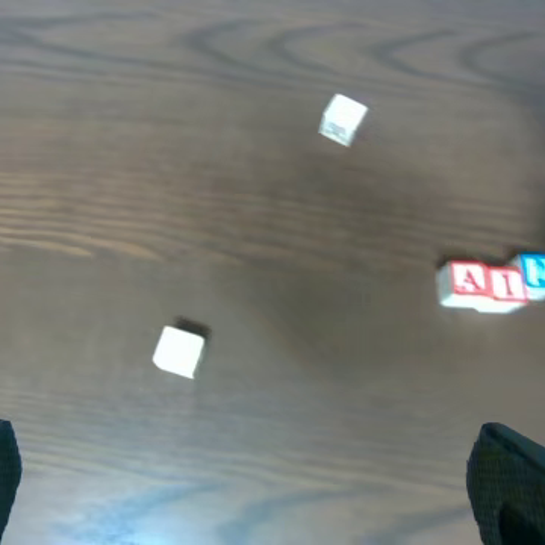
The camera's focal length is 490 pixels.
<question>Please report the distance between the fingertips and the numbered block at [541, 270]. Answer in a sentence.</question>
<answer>The numbered block at [541, 270] is located 398 millimeters from the end effector's fingertips.</answer>
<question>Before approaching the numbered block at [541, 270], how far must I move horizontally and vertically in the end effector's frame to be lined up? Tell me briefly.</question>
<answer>Move 248 millimeters right and 103 millimeters down.</answer>
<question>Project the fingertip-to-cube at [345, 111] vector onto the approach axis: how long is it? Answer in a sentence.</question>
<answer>The approach depth from the fingertips to the cube at [345, 111] is about 407 millimeters.</answer>
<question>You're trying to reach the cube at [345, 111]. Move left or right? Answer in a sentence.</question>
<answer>With respect to the fingers, the cube at [345, 111] is located on the right.</answer>
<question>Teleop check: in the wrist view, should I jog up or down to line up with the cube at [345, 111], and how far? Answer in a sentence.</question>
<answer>In the gripper's own frame, the cube at [345, 111]'s up/down displacement from the approach line is 6 millimeters up.</answer>
